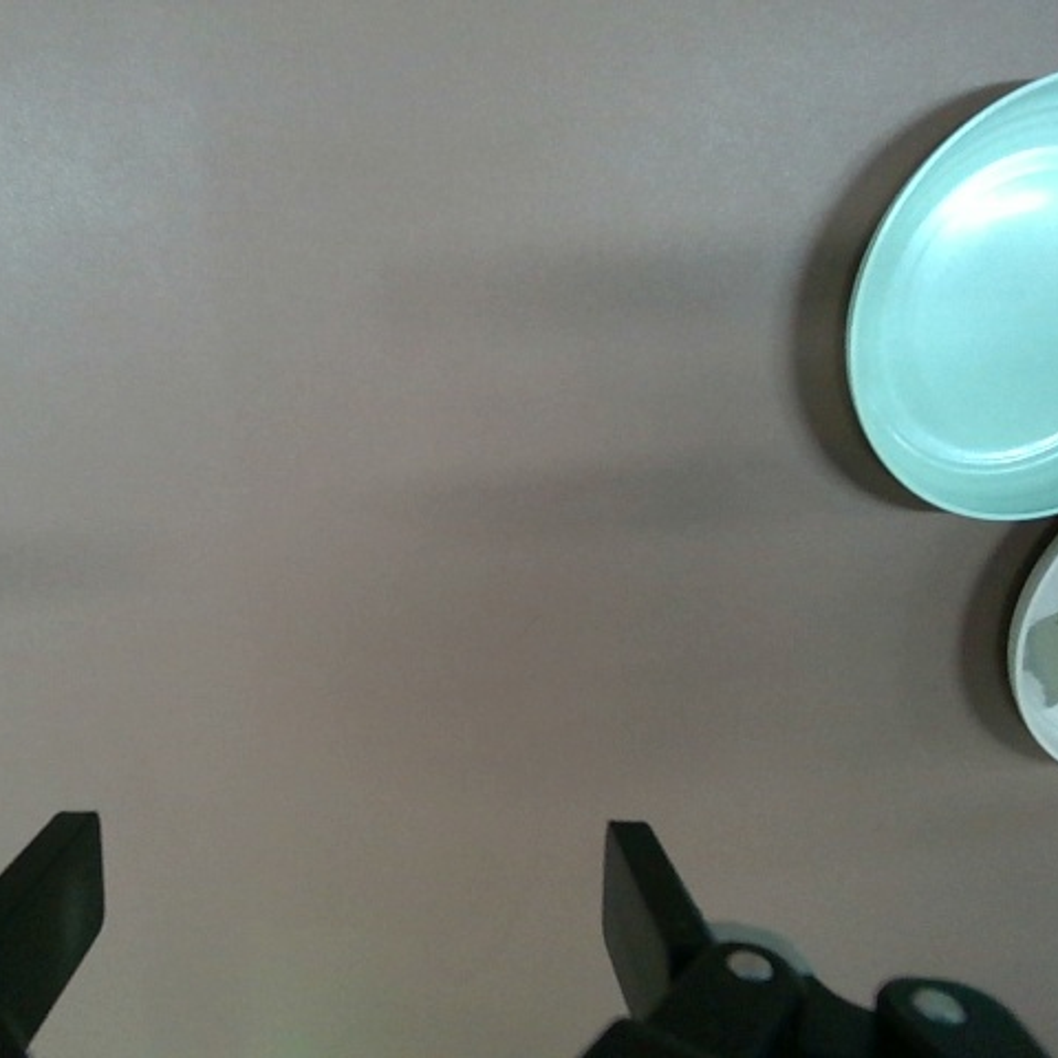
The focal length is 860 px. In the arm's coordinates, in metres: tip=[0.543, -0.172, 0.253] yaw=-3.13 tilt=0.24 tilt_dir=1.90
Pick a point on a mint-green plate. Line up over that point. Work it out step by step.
Mint-green plate: at (977, 325)
Spot straight below the gripper: (344, 502)
Offset right in the image ≈ 0.301 m
Offset up in the image ≈ 0.079 m
Image right, in the arm's axes = (cos(yaw), sin(yaw)) = (cos(-3.13), sin(-3.13)) = (-1.000, -0.012)
Image up, in the arm's axes = (-sin(yaw), cos(yaw)) = (0.012, -1.000)
Move = offset right × image right + offset up × image up = 0.301 × (-1.000, -0.012) + 0.079 × (0.012, -1.000) = (-0.300, -0.083) m
New position = tip + move = (0.543, -0.172) + (-0.300, -0.083) = (0.243, -0.255) m
Distance to move = √((-0.300)² + (-0.083)²) = 0.311 m
Lined up before the move (within 0.02 m)? 0.311 ≥ 0.02, so no
